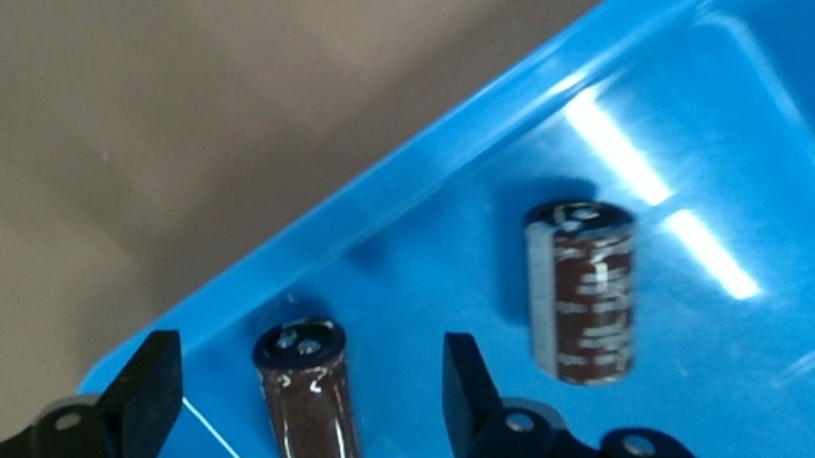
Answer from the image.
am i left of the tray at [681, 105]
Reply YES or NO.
YES
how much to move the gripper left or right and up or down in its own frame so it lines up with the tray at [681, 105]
Move the gripper 10.7 centimeters right and 7.4 centimeters up.
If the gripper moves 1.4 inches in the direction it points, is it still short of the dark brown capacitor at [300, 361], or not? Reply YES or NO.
NO
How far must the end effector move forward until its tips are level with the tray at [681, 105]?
Still 1.5 centimeters.
